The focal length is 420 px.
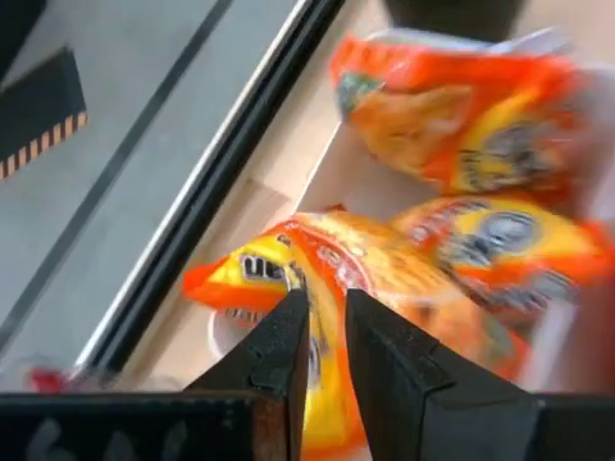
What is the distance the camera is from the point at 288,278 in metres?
0.177

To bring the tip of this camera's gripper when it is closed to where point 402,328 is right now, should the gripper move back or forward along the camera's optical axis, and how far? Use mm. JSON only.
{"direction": "back", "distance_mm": 28}

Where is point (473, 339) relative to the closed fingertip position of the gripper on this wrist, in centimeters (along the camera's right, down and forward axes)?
(5.7, 2.1, 4.8)

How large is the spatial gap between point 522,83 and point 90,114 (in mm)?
1913

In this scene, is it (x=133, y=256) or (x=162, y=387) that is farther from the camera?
(x=133, y=256)

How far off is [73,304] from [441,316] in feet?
5.125

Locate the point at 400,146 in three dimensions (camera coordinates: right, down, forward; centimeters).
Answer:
(4.1, -3.8, 18.9)

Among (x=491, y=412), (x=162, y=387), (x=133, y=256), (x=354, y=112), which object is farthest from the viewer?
(x=133, y=256)

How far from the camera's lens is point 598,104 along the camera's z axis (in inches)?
6.97

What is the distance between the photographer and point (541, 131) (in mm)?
164

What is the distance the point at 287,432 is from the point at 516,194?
15.9 cm

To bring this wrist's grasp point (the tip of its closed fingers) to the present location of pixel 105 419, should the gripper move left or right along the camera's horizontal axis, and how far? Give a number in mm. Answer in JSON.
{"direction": "left", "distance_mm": 23}

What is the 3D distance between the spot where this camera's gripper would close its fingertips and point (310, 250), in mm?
77

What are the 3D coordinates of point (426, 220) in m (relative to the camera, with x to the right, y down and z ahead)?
(0.055, -0.004, 0.195)

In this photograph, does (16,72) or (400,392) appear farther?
(16,72)

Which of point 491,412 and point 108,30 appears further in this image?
point 108,30

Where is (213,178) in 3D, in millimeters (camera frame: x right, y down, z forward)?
(-69, -38, 300)

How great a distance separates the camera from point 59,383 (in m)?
0.191

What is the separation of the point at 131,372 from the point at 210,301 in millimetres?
152

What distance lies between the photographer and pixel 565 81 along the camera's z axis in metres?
0.149

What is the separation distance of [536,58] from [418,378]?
0.134m

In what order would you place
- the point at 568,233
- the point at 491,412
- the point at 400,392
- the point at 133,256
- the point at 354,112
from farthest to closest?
1. the point at 133,256
2. the point at 354,112
3. the point at 568,233
4. the point at 400,392
5. the point at 491,412

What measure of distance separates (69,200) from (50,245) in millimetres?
189

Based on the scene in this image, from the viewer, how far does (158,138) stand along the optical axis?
5.094 ft

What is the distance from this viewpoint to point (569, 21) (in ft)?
0.904

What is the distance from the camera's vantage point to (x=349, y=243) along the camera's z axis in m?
0.184

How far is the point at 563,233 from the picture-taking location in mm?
159
